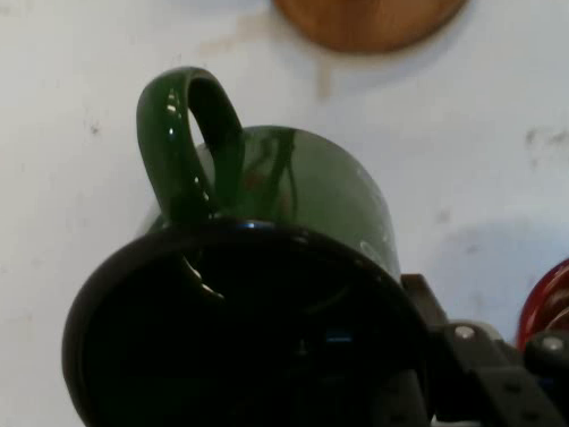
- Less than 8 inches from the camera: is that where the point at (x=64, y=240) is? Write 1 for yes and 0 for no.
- 0
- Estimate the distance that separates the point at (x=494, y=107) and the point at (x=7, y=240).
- 14.3 inches
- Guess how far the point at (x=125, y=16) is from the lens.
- 21.8 inches
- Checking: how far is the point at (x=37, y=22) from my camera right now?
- 22.7 inches
